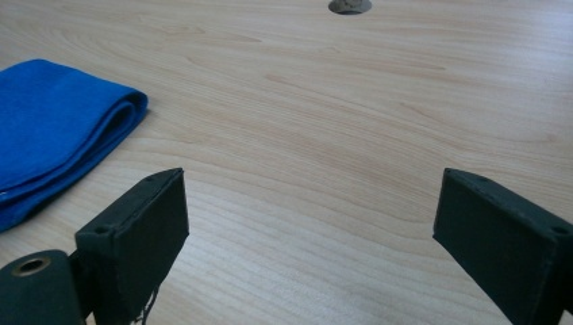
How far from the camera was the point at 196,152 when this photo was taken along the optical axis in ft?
0.695

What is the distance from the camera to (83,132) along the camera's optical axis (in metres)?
0.210

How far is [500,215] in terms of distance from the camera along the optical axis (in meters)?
0.070

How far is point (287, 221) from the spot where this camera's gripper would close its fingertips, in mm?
65

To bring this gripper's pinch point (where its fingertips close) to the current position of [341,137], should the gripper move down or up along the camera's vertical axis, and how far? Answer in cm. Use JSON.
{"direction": "up", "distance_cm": 2.4}

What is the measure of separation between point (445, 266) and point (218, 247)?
120mm

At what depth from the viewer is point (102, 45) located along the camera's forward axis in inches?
13.01

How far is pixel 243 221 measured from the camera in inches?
6.83

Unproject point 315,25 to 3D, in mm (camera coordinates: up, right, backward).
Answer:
(148, 32, -316)

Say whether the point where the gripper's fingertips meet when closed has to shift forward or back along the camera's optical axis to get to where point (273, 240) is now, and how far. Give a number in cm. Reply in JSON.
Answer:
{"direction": "forward", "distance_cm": 5.2}

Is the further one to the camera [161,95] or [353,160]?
[161,95]

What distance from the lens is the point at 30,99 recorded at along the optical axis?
0.786ft

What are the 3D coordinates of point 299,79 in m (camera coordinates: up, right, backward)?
(0.072, 0.012, -0.257)

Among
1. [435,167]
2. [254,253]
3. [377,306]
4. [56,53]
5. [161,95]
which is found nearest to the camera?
[377,306]

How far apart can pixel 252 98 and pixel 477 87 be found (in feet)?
0.593

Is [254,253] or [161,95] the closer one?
[254,253]

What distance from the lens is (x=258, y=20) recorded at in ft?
1.094

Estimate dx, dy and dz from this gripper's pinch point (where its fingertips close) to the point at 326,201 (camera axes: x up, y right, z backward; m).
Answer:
(-0.017, 0.016, -0.065)

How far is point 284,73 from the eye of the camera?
26.3 centimetres

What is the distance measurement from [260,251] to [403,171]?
0.102 meters

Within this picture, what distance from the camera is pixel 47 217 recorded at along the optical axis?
187 millimetres

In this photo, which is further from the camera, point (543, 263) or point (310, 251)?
point (310, 251)

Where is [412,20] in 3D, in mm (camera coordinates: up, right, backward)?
(147, 133, -305)

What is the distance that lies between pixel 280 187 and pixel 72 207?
0.137 meters

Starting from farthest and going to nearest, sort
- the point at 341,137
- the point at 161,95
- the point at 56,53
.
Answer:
the point at 56,53, the point at 161,95, the point at 341,137

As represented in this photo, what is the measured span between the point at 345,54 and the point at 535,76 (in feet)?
0.503

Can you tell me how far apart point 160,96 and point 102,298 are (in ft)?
0.740
